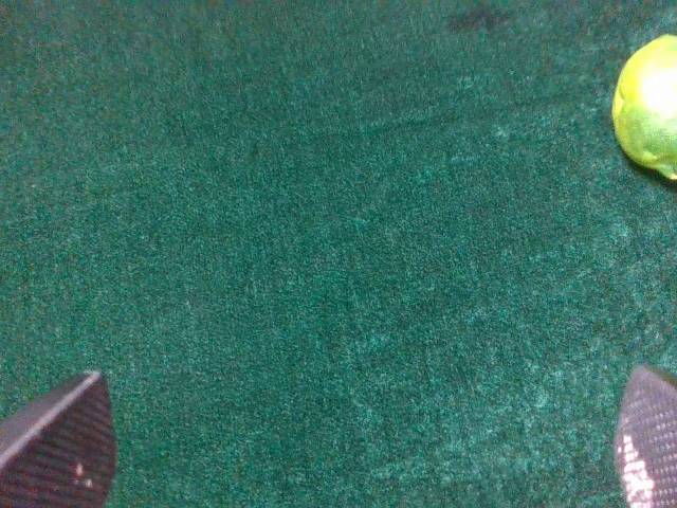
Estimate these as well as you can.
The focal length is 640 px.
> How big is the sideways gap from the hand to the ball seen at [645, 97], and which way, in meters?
right by 0.177 m
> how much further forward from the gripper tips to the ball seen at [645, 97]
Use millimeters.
approx. 288 mm
